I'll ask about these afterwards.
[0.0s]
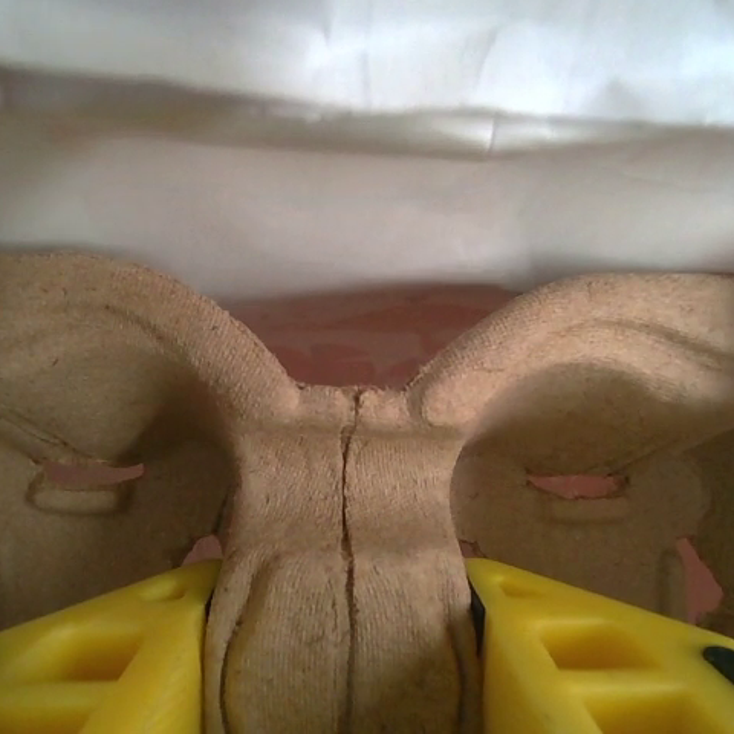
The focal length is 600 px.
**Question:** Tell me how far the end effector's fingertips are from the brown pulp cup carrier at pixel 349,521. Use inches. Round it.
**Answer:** 1 inch

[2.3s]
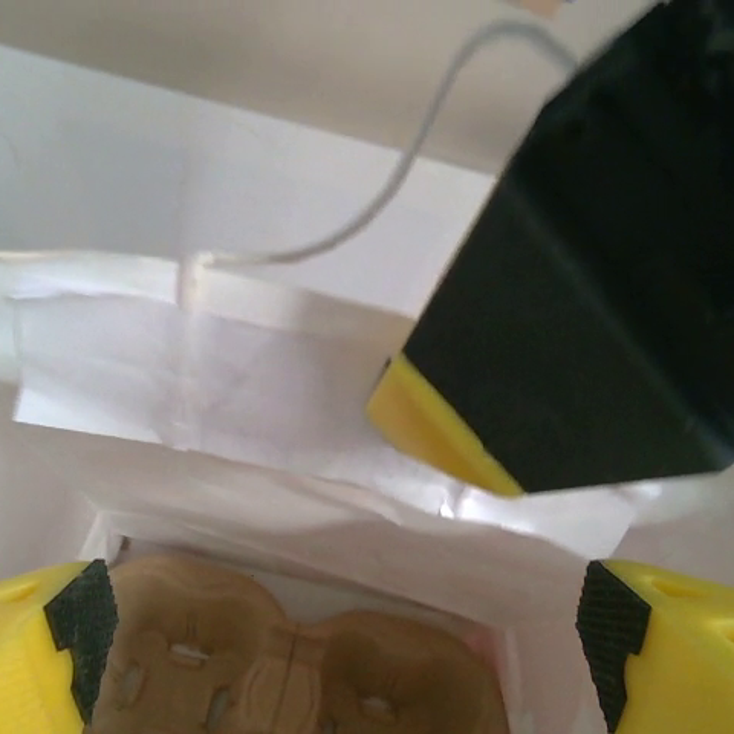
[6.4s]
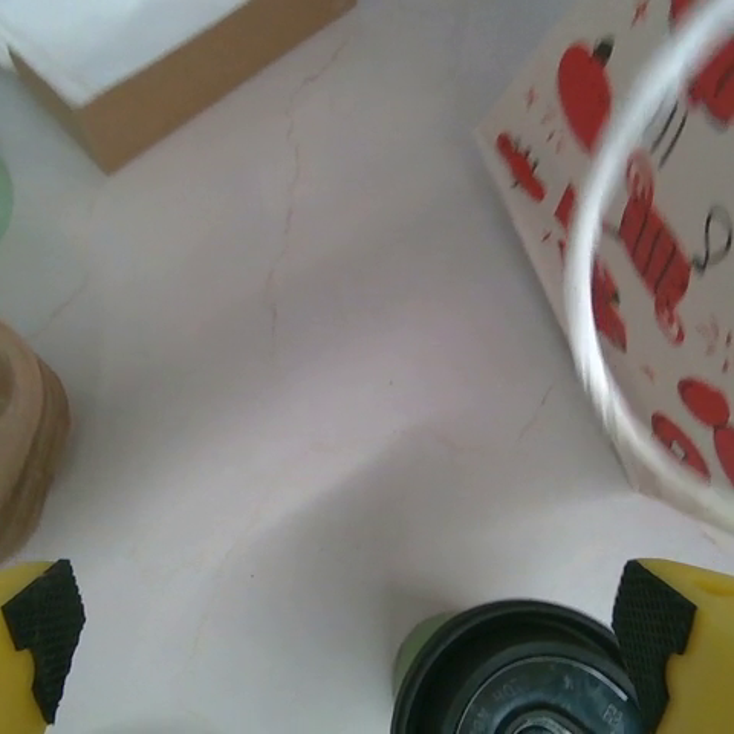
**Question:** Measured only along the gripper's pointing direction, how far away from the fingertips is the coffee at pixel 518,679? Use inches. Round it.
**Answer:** 2 inches

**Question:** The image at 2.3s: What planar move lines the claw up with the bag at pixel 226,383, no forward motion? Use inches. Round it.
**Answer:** 1 inch to the left, 0 inches up

